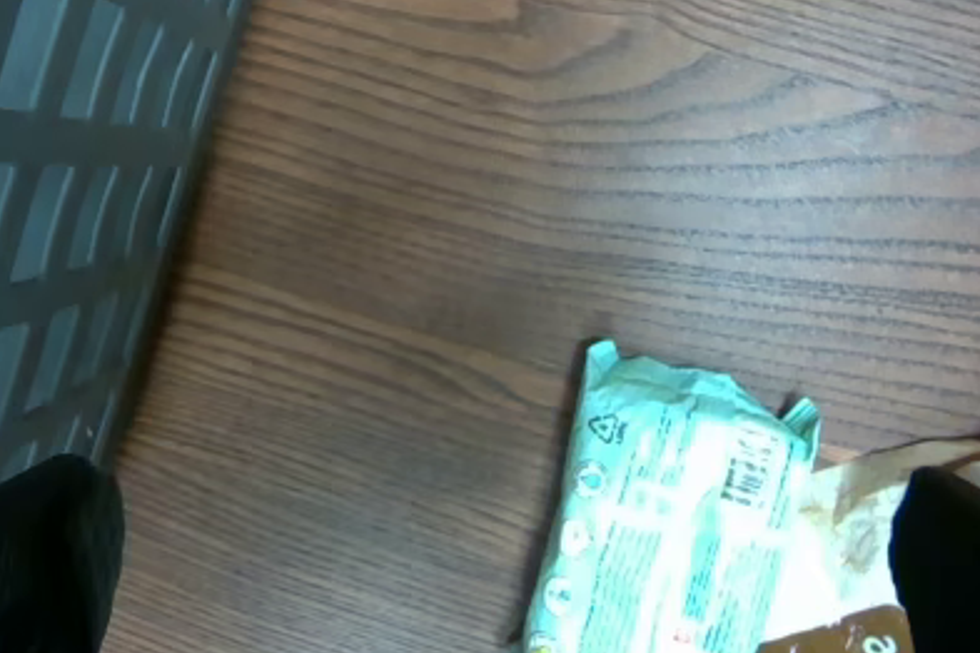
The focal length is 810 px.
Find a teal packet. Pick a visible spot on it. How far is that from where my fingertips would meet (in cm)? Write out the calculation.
Where the fingertips would meet: at (485, 505), depth: about 9.5 cm
Teal packet: at (686, 469), depth: about 25.7 cm
Forward = object depth - fingertip depth = 25.7 - 9.5 = 16.2 cm
Right of the fingertips: about 6.2 cm
Down from the fingertips: about 4.6 cm
Total distance = sqrt(forward^2 + right^2 + down^2) = sqrt(16.2^2 + 6.2^2 + 4.6^2) = 17.9 cm
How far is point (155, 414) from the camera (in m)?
0.293
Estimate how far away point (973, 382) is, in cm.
27.3
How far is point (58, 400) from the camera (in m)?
0.231
